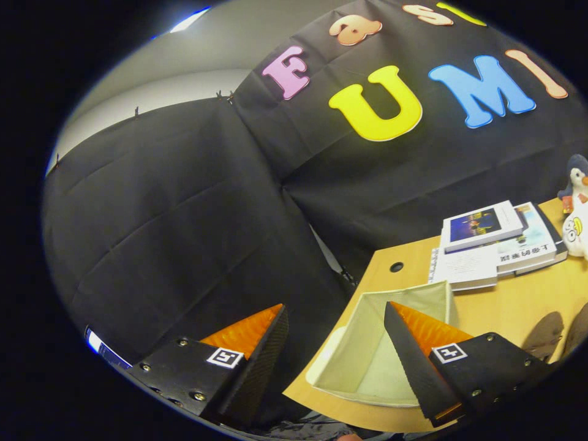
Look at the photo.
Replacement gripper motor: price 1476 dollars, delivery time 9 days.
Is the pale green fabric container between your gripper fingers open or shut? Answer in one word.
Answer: Open
whats closer to the camera the spot at pixel (418, 96) or the spot at pixel (326, 368)
Answer in JSON.
Answer: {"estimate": "spot at pixel (326, 368)"}
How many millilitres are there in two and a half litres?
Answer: There are 2500 millilitres in two and a half litres.
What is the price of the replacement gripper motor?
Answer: The replacement gripper motor costs 1476 dollars.
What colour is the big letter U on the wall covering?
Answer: Bright yellow
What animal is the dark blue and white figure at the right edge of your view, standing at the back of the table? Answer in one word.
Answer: Penguin
Distance from camera to the open fabric storage box seen at (366, 343): does it exceed 70 centimetres? Answer in JSON.
Answer: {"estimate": false}
Report the depth value at the spot at pixel (442, 243). Report lengths in cm. Answer in JSON.
Answer: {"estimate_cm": 45.5}
